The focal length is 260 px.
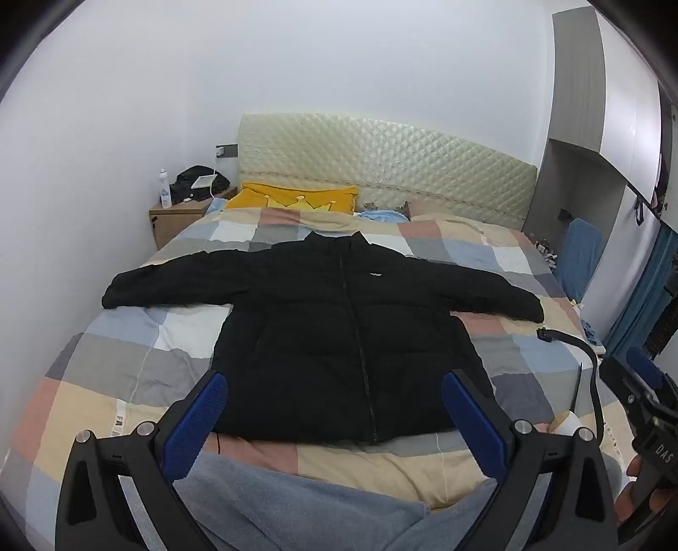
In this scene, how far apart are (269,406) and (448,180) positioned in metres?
1.374

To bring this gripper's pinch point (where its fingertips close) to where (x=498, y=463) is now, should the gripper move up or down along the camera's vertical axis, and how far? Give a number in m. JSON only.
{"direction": "down", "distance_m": 0.017}

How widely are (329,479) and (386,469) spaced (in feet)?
0.316

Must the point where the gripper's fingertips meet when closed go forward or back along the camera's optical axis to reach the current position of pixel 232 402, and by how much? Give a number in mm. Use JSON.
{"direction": "forward", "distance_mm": 247}

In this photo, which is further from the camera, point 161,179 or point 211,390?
point 161,179

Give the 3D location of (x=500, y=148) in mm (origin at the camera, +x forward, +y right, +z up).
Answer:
(1134, 983, 879)

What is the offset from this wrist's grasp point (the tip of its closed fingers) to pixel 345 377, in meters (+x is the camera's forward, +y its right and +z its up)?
(0.317, 0.018, -0.108)

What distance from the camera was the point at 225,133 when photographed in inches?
50.61

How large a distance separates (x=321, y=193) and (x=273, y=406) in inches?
43.77

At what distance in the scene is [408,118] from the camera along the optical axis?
44.94 inches

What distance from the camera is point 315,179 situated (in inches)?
52.13

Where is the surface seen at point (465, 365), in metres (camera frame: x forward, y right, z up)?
(0.490, 0.274, -0.147)

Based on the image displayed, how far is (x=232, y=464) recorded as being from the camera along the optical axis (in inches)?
12.08

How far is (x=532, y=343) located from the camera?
631 millimetres

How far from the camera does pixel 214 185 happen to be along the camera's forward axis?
4.389ft

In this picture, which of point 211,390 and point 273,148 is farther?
point 273,148

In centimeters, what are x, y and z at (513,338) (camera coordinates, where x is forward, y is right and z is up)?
(64.5, 53.5, -12.6)

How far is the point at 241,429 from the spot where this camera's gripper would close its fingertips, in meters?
0.323

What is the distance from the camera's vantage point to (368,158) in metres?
1.236

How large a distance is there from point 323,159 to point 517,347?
1.242 meters

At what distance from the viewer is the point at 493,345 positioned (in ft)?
2.012

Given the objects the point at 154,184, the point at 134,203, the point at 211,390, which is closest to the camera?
the point at 211,390

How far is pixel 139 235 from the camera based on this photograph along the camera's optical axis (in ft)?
3.741

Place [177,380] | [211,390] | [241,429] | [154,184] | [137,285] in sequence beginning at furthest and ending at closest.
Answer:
[154,184] > [137,285] > [177,380] > [241,429] > [211,390]

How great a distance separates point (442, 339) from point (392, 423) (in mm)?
263

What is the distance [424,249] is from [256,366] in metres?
0.819
